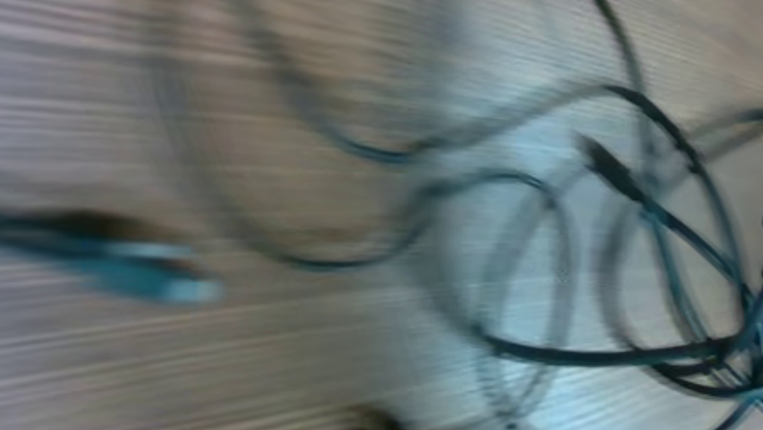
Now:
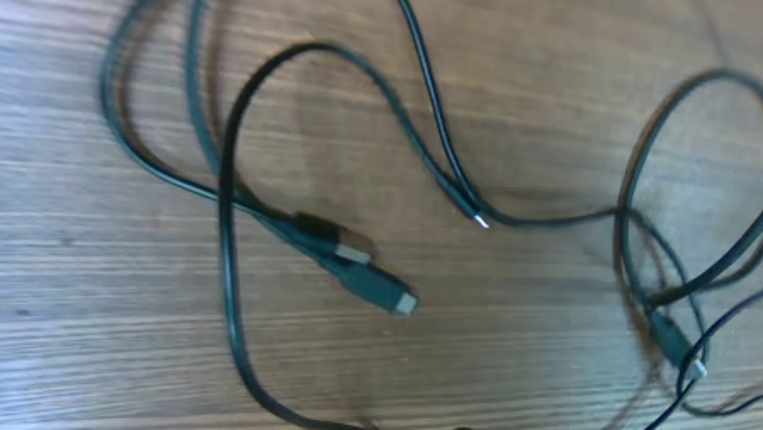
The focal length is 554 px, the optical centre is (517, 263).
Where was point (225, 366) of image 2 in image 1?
out of view
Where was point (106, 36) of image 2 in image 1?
out of view
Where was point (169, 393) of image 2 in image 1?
out of view
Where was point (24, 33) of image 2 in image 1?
out of view
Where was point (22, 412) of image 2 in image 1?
out of view
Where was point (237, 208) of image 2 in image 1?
out of view
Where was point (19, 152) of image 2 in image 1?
out of view
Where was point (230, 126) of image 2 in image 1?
out of view
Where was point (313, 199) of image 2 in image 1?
out of view
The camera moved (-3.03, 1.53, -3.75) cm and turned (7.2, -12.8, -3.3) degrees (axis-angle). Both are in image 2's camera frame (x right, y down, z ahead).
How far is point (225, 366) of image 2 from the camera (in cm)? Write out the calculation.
In image 1: out of view, so can't triangulate
Depth by eye ≈ 20.1 cm
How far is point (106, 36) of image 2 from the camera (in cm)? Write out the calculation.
In image 1: out of view, so can't triangulate
Depth by eye ≈ 16.4 cm
